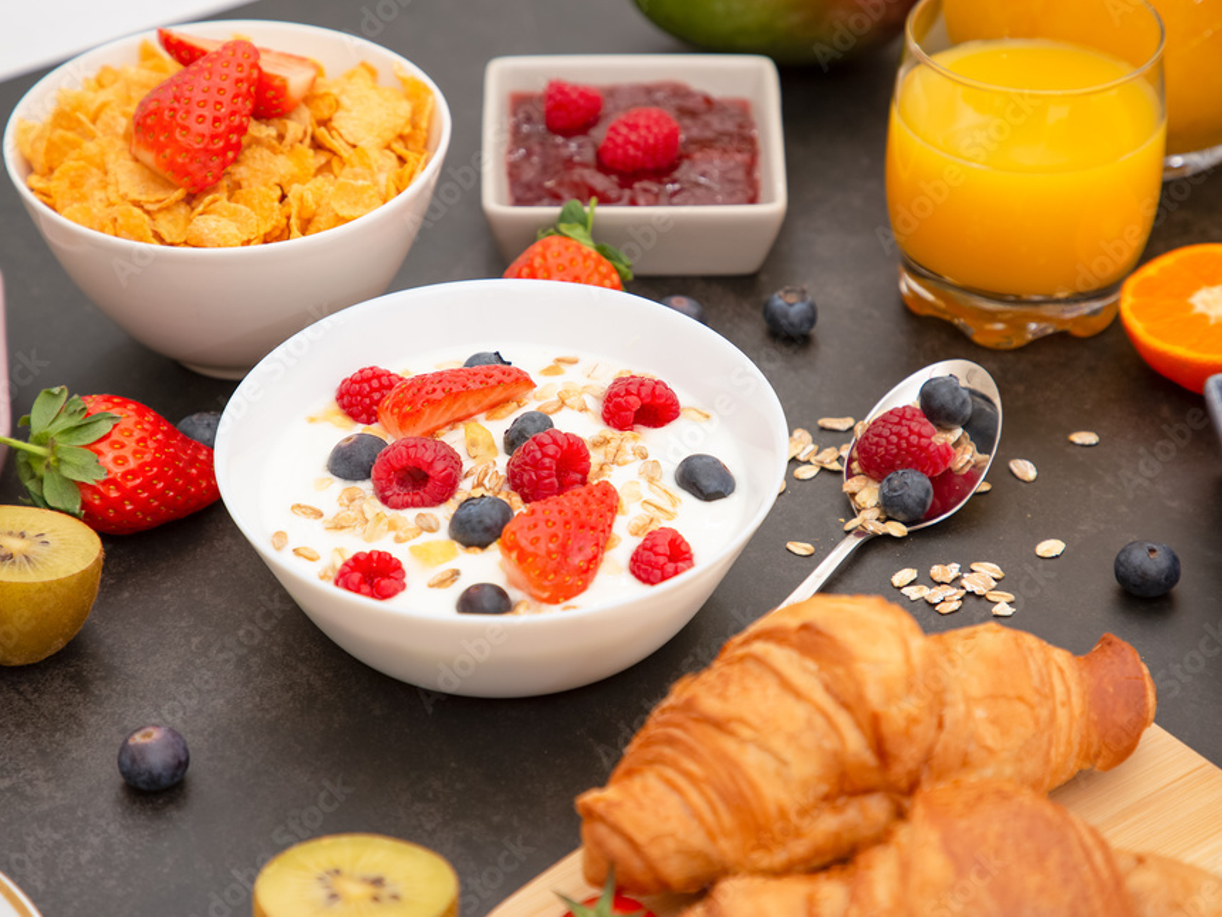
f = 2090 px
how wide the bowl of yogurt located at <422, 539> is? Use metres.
My estimate is 0.144m.
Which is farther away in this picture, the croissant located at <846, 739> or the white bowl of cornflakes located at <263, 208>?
The more distant is the white bowl of cornflakes.
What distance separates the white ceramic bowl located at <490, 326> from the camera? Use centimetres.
Close to 58.1cm.
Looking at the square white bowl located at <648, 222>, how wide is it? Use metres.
Best guess: 0.096m.
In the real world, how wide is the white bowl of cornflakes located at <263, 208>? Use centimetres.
Around 11.6cm across.
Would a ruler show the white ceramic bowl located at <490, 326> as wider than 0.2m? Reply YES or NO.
NO.
